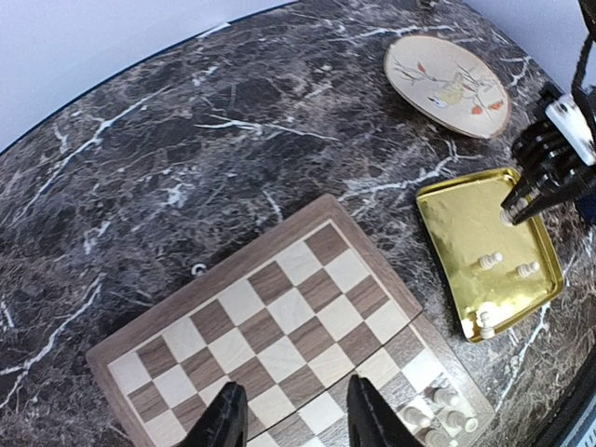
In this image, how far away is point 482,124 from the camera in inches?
14.29

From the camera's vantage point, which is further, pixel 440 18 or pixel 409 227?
pixel 440 18

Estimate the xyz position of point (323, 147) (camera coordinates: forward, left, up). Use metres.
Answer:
(0.354, -0.038, 0.087)

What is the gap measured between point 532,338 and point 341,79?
405mm

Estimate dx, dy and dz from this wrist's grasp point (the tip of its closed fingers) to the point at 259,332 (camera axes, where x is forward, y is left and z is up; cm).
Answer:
(16.6, 2.8, -3.7)

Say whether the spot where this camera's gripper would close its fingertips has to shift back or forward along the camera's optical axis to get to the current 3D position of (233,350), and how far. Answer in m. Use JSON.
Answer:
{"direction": "forward", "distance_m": 0.160}

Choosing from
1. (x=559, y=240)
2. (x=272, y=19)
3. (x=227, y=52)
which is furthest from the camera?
(x=272, y=19)

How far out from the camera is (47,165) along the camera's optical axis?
340 millimetres

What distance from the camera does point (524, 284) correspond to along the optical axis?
29.9 centimetres

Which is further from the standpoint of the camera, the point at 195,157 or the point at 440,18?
the point at 440,18

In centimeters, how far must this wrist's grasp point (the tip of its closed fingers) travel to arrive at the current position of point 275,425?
17.8

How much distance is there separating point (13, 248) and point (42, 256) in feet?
0.193

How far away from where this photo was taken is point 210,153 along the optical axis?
348 mm

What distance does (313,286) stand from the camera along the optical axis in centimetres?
27.4

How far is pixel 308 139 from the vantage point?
1.174 ft

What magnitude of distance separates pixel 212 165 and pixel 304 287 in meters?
0.169

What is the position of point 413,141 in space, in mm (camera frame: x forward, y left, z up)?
(364, -152, 102)

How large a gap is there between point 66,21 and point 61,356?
414 mm

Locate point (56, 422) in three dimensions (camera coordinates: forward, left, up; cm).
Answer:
(23.3, 25.2, -21.3)

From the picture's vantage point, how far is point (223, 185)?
0.334 metres

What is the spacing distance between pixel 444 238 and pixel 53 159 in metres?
0.495

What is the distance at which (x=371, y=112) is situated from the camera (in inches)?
14.80

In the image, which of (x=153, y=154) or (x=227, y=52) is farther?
(x=227, y=52)

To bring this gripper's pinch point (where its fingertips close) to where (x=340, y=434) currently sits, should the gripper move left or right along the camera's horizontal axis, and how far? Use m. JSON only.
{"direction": "right", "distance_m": 0.040}

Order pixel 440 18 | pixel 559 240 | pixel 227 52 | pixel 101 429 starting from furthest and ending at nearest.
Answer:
pixel 440 18 > pixel 227 52 > pixel 559 240 > pixel 101 429

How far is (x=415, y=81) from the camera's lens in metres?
0.388

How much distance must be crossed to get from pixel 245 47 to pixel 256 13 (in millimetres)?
115
